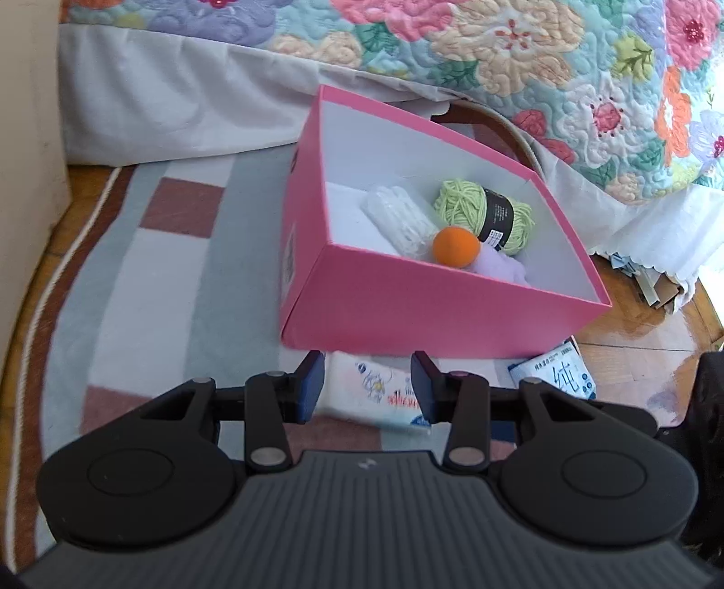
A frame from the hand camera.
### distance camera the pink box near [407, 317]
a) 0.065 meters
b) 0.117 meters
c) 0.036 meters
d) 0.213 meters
d)

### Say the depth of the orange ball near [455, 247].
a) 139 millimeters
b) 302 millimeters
b)

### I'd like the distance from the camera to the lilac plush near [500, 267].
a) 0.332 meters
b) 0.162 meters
a)

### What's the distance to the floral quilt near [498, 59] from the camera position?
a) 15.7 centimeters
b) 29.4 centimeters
b)

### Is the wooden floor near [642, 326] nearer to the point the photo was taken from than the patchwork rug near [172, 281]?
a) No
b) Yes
a)

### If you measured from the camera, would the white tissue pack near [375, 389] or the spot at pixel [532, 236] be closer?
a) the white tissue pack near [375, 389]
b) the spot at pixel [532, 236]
a)

